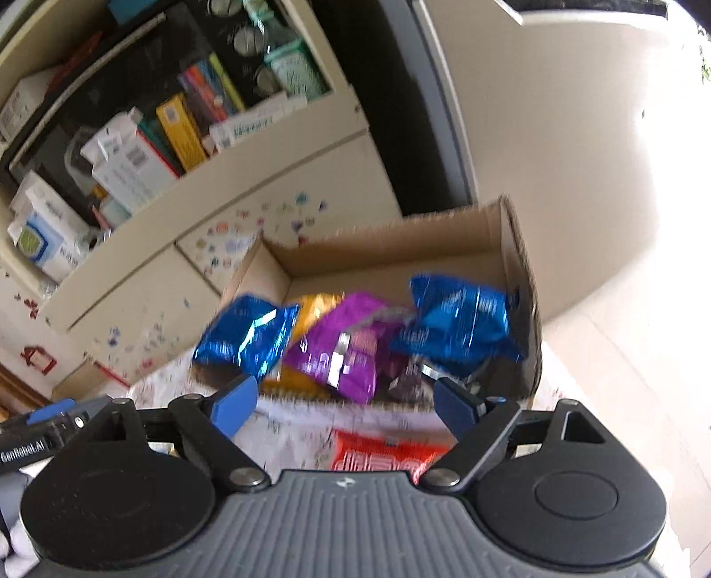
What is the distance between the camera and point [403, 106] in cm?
About 38.6 cm.

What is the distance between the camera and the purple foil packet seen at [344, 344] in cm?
About 24.5 cm.

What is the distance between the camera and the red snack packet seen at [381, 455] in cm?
About 22.2 cm.

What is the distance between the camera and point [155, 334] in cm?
About 43.7 cm.

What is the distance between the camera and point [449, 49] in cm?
About 21.2 cm.

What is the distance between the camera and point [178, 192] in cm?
About 32.7 cm.

